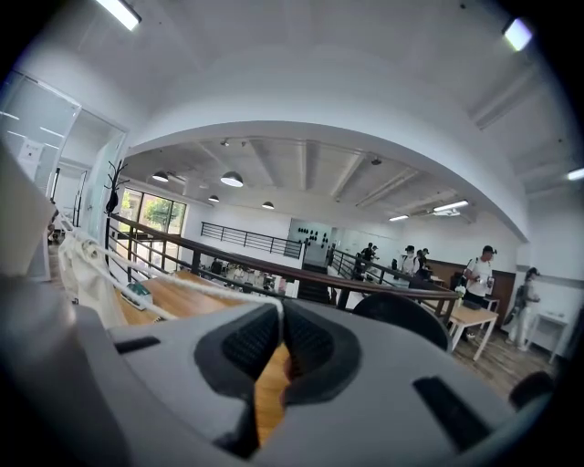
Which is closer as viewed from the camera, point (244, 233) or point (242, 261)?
point (242, 261)

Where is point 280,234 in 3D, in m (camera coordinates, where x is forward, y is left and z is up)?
(7.087, 0.216, -0.140)

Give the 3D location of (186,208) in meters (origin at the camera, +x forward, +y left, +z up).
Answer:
(6.544, 5.348, 1.299)

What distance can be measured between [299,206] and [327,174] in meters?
2.479

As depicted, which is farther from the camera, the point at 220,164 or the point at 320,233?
the point at 320,233

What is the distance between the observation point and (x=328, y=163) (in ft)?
13.104

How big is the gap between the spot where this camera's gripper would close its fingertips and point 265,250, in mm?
7058

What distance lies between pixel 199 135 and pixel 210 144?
3143mm

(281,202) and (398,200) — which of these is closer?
(398,200)

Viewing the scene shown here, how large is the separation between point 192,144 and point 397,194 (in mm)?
7262

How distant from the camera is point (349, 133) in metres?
0.932

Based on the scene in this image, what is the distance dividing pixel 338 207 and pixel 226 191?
240.87 inches

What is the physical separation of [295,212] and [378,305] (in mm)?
6761

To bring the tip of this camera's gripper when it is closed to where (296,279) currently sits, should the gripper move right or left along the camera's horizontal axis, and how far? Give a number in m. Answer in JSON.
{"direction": "right", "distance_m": 0.089}

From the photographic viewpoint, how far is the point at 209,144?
3.543 m

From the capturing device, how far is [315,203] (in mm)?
6822

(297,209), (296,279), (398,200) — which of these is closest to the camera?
(296,279)

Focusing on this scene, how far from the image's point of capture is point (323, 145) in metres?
3.178

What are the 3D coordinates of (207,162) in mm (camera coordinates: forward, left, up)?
(4747, 3077, 2777)

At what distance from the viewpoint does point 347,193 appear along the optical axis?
5.722 metres

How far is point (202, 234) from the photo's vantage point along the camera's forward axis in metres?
7.491

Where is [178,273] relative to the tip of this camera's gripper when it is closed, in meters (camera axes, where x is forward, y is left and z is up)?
(0.787, 0.819, -0.267)

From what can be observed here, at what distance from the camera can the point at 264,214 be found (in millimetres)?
7232

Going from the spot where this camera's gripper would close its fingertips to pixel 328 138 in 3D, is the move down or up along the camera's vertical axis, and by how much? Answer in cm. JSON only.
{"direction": "up", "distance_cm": 89.2}

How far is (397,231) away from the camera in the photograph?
5888 mm

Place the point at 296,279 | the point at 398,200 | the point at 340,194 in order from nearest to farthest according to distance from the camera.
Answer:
the point at 296,279, the point at 398,200, the point at 340,194

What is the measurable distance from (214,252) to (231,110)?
4.480 ft
